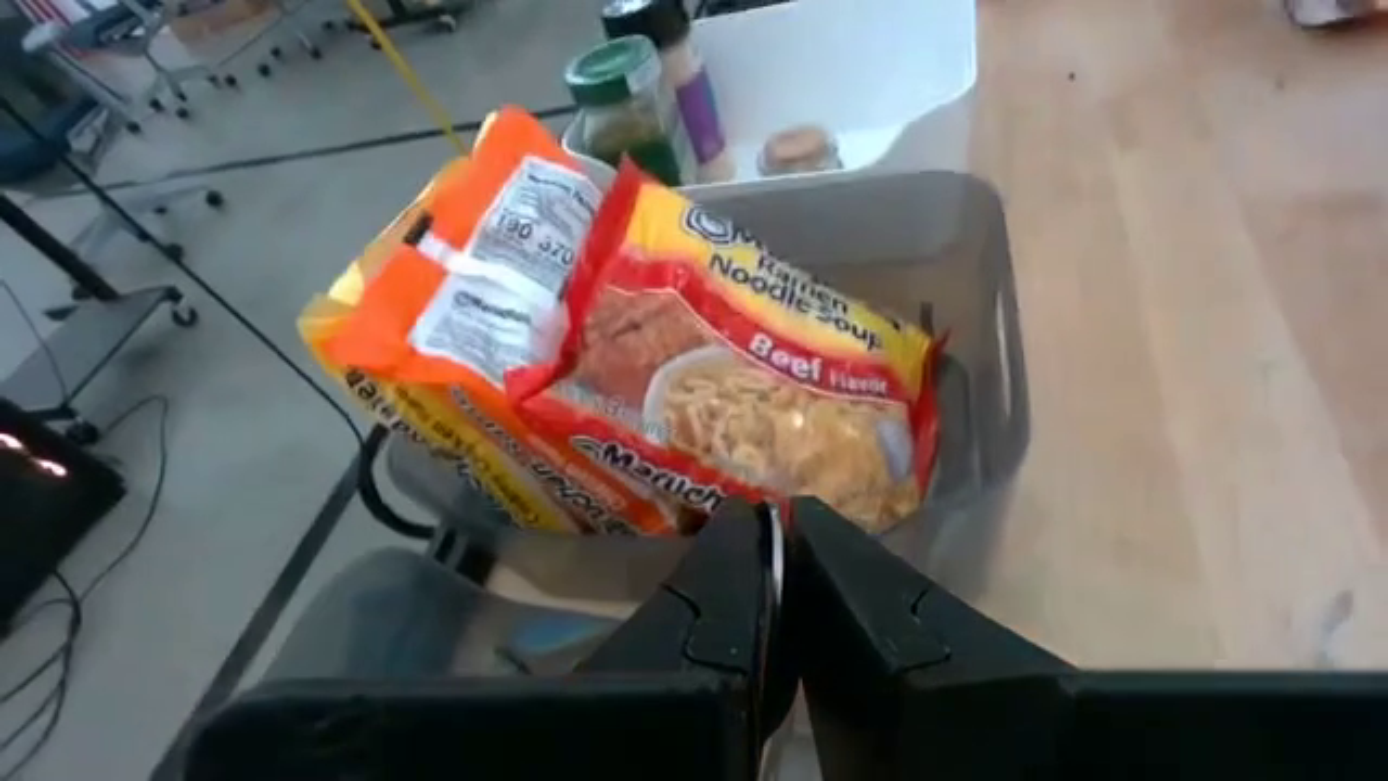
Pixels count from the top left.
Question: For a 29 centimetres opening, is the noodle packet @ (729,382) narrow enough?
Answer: Yes.

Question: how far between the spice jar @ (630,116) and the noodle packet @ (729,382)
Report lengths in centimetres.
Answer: 16.7 centimetres.

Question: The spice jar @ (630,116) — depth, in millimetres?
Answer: 323 millimetres.

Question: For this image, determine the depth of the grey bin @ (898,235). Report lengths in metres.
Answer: 0.259 metres.

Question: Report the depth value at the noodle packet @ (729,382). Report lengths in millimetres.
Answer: 221 millimetres.

